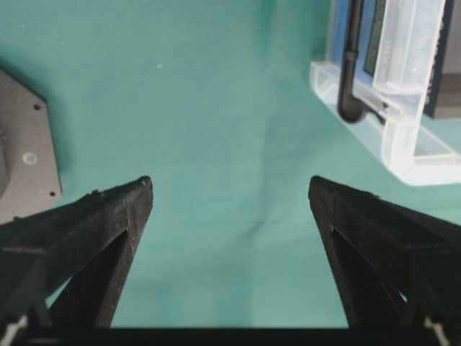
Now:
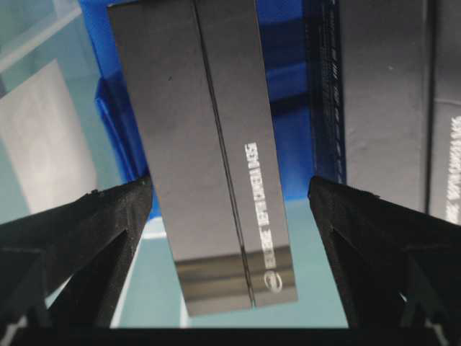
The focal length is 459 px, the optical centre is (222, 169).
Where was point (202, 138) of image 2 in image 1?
out of view
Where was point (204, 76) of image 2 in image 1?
out of view
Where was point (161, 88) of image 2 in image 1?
out of view
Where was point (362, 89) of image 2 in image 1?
out of view
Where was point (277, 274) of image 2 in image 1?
out of view
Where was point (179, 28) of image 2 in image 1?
out of view
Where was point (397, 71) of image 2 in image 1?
out of view
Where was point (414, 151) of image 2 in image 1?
out of view
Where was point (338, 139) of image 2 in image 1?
out of view
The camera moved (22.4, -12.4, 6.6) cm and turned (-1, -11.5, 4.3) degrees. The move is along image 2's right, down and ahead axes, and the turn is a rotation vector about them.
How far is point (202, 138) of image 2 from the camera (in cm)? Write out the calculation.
Same point in image 1: out of view, so can't triangulate
Estimated depth ≈ 18.2 cm
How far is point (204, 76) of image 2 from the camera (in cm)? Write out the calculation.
Same point in image 1: out of view, so can't triangulate
Estimated depth ≈ 17.2 cm
